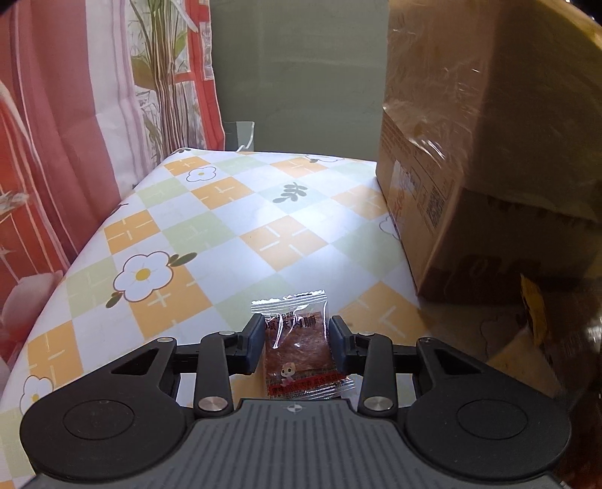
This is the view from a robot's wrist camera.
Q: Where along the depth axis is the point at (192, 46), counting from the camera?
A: It's 41.5 cm away.
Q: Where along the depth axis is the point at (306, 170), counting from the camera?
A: It's 34.0 cm away.
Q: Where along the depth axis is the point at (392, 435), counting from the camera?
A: It's 4.8 cm away.
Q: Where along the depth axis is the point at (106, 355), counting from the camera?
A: It's 15.1 cm away.
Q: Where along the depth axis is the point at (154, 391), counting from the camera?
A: It's 6.0 cm away.
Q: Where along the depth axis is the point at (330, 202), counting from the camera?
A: It's 28.4 cm away.
